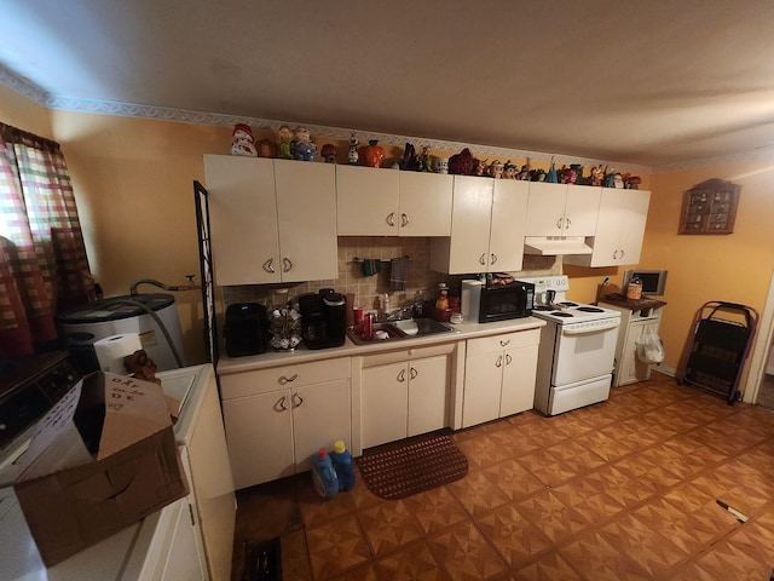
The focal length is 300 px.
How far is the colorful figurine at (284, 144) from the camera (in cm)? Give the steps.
Edges: (286, 125), (286, 159)
Actual span ≈ 20.7 cm
Span in the image = 159 - 125 = 34 px
Depth = focal length × actual span / span in the image = 300 × 20.7 / 34 = 182.6 cm
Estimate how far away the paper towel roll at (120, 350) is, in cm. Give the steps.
Edges: (93, 348), (142, 348)
Actual span ≈ 17.2 cm
Span in the image = 142 - 93 = 49 px
Depth = focal length × actual span / span in the image = 300 × 17.2 / 49 = 105.3 cm
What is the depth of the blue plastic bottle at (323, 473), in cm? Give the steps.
Edges: (318, 450), (331, 498)
Actual span ≈ 31.0 cm
Span in the image = √((331 - 318)² + (498 - 450)²) = 50 px
Depth = focal length × actual span / span in the image = 300 × 31.0 / 50 = 186.0 cm
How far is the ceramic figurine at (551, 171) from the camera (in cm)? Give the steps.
Edges: (551, 156), (551, 183)
Actual span ≈ 23.6 cm
Span in the image = 183 - 156 = 27 px
Depth = focal length × actual span / span in the image = 300 × 23.6 / 27 = 262.2 cm
